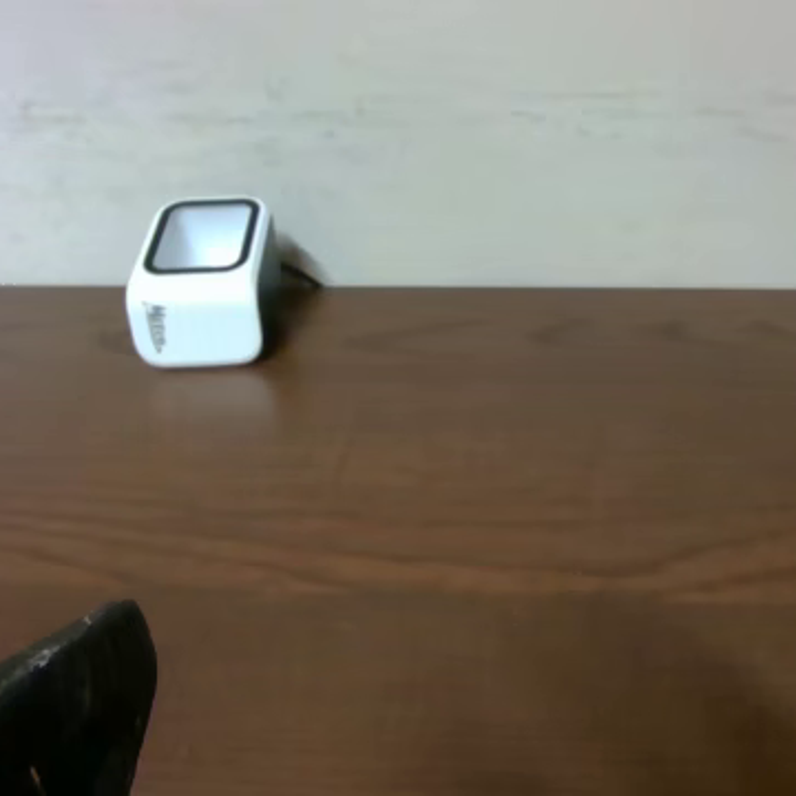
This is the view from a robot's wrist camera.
estimated depth of the white barcode scanner (mm): 464
